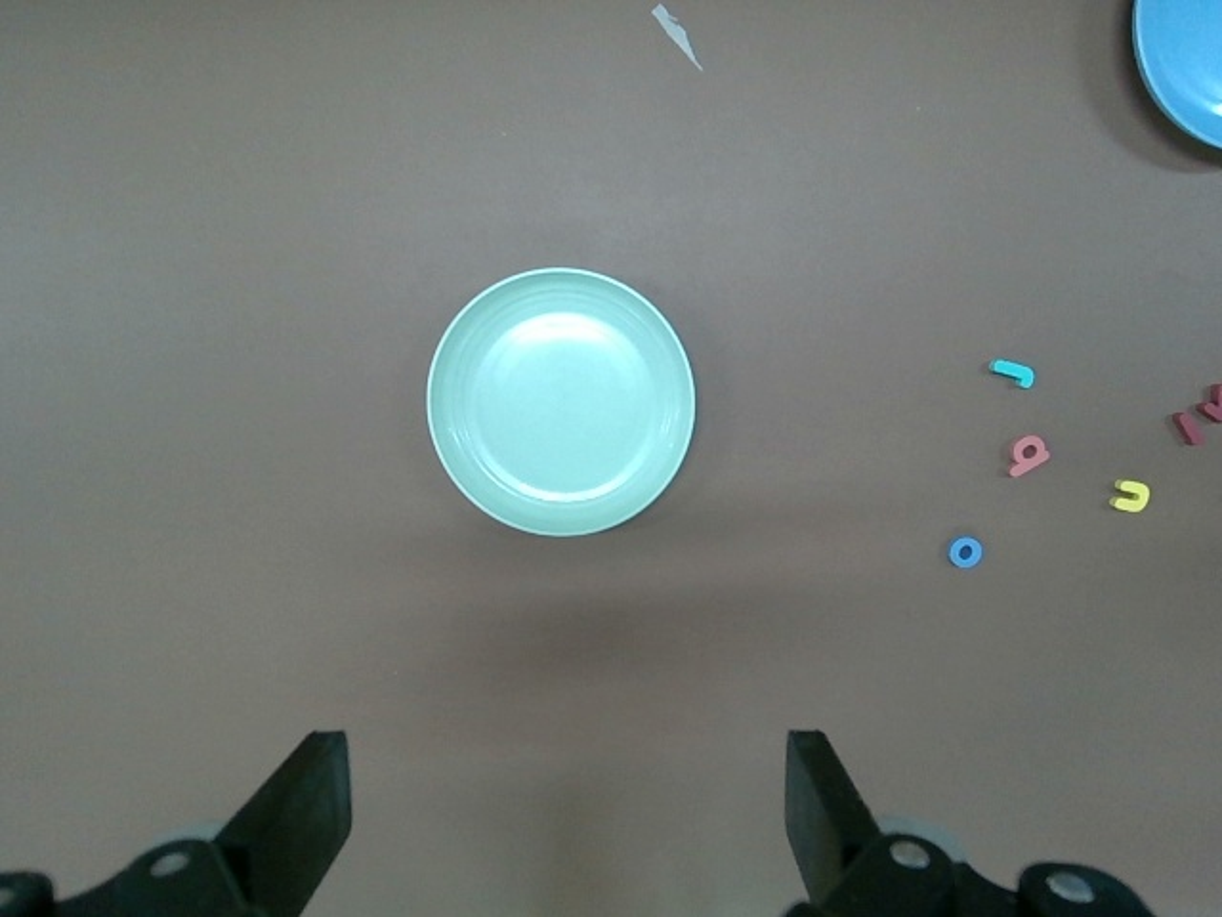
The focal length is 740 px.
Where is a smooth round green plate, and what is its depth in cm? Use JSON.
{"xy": [562, 390], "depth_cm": 56.5}
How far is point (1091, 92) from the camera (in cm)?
53.0
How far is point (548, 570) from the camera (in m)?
0.590
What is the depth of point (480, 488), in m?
0.560
